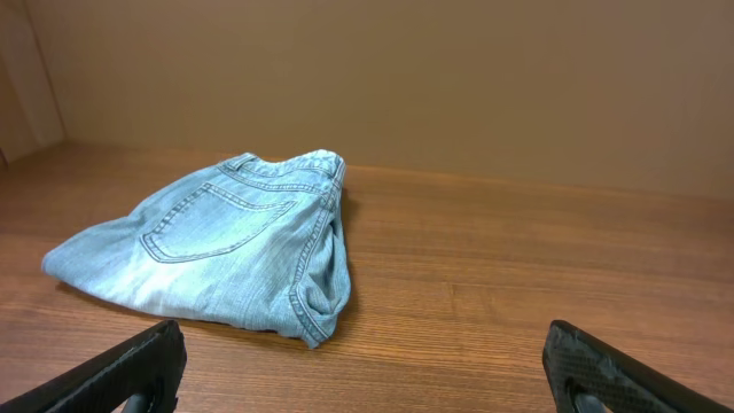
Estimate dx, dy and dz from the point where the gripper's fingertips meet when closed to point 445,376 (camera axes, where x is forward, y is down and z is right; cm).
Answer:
(18.9, 9.6, 6.0)

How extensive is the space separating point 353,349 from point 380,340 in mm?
24

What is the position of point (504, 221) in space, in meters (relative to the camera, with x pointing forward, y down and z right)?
(0.494, 0.019, 0.181)

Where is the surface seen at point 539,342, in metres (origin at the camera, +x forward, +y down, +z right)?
(0.319, 0.116, 0.148)

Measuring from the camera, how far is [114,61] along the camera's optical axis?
0.559 metres

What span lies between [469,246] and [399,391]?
21.5cm

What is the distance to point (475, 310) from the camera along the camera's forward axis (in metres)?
0.348

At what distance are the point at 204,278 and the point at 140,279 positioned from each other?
0.060m

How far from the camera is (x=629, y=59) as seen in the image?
1.670 ft

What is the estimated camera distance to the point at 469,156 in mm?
602

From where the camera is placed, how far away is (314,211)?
39.6 cm

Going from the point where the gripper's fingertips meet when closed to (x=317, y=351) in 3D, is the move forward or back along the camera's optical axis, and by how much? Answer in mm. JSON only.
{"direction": "forward", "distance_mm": 200}

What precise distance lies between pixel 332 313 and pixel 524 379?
159 millimetres

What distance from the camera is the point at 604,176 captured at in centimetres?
60.3

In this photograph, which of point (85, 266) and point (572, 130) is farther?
point (572, 130)

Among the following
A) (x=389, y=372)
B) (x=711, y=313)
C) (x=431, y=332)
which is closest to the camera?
(x=389, y=372)

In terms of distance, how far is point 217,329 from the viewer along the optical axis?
306mm

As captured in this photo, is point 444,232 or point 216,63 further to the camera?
point 216,63

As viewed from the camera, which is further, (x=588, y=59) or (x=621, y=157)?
(x=621, y=157)

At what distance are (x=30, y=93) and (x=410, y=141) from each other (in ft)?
1.918

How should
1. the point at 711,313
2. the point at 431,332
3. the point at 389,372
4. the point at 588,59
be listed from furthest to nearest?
1. the point at 588,59
2. the point at 711,313
3. the point at 431,332
4. the point at 389,372

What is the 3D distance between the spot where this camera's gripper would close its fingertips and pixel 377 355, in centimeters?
21.8

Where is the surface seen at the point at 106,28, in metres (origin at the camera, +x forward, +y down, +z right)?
(0.536, -0.261, -0.381)

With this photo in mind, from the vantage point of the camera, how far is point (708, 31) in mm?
486

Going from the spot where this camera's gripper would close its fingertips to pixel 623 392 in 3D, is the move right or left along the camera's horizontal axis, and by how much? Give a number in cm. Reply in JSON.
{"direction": "right", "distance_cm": 4.8}

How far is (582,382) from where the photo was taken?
8.0 centimetres

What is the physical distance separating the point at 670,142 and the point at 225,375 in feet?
2.227
